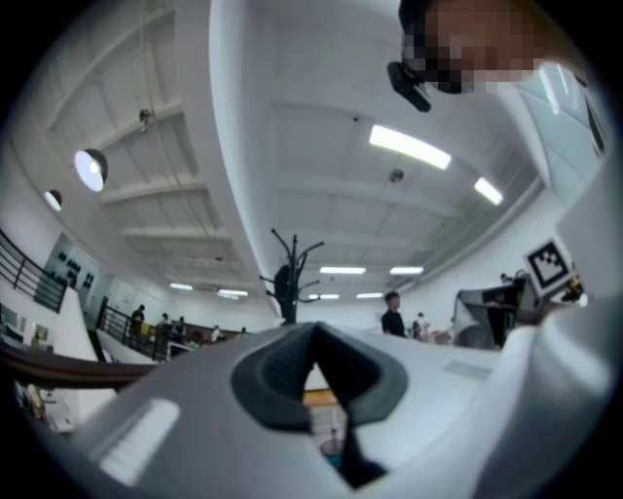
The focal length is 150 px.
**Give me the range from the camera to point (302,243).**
Roughly 394.5 centimeters.

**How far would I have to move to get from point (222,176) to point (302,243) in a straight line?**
Around 310.2 centimeters.

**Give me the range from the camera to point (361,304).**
I'd say 637.7 centimeters.

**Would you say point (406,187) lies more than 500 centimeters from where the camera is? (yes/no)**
No

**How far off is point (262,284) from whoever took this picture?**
Somewhere near 257.8 centimeters.

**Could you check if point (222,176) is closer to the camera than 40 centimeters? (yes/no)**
No

